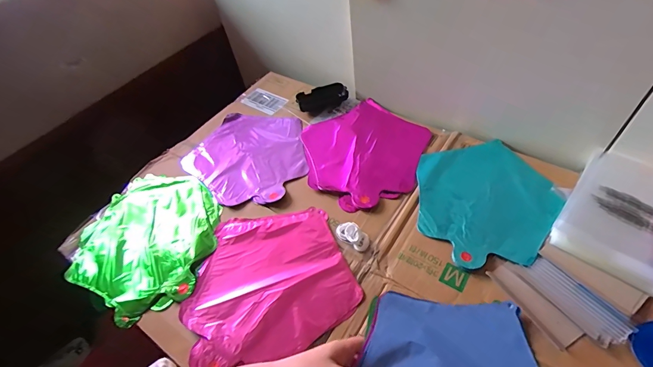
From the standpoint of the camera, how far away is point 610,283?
0.448 metres

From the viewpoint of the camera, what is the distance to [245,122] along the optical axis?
75.1cm

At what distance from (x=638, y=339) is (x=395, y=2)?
573 mm

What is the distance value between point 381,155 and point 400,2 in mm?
257

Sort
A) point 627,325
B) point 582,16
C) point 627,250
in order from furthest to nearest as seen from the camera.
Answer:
1. point 582,16
2. point 627,250
3. point 627,325

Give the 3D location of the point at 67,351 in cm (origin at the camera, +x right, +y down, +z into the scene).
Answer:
(-87.2, 56.6, 115.7)

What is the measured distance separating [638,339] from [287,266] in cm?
45.0

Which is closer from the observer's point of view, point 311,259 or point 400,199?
point 311,259

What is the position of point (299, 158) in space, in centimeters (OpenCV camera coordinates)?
(-5.2, -4.7, 65.9)

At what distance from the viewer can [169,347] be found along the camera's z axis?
46.1 centimetres

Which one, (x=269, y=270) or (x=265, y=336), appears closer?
(x=265, y=336)

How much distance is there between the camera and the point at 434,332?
420 millimetres

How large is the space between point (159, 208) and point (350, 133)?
0.386m

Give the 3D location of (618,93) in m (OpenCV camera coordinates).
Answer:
(0.473, -0.145, 0.557)

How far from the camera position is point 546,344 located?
0.418 m

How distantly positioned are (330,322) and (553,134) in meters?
0.506

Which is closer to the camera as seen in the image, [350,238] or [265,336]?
[265,336]

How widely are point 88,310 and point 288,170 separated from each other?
109.3 cm

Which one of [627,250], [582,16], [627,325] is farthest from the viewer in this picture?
[582,16]

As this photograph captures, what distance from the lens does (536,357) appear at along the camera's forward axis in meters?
0.411

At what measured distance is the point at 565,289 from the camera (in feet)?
1.481

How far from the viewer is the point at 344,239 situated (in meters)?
0.531

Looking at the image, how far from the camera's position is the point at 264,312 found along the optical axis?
47.7cm
